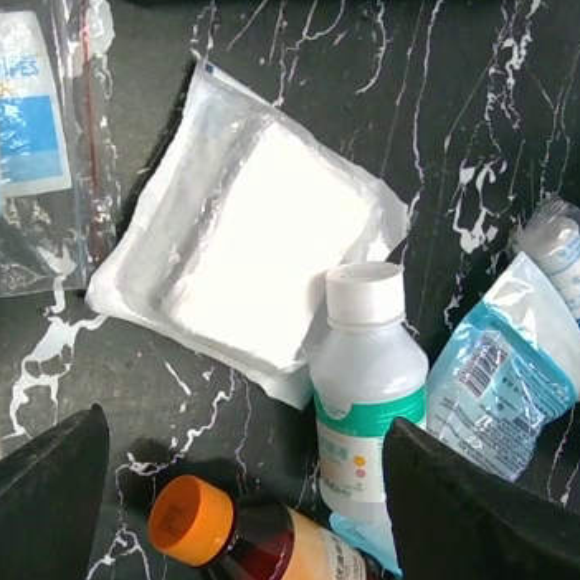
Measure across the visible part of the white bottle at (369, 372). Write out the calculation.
Physical size: about 10.4 cm
Edges: (369, 263), (369, 521)
Apparent size = 521 - 263 = 258 px
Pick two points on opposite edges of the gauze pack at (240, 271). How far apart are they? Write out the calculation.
Physical size: about 8.7 cm
Edges: (201, 352), (308, 132)
Apparent size = sqrt((308 - 201)^2 + (352 - 132)^2) = 245 px
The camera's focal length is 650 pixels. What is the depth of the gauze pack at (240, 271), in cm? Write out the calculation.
Depth = focal length * physical size / apparent size = 650 * 8.7 / 245 = 23.1 cm
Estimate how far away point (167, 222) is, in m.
0.216
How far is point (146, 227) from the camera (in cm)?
21.3
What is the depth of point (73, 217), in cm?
20.6
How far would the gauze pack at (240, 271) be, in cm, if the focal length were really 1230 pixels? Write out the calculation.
Depth = focal length * physical size / apparent size = 1230 * 8.7 / 245 = 43.7 cm
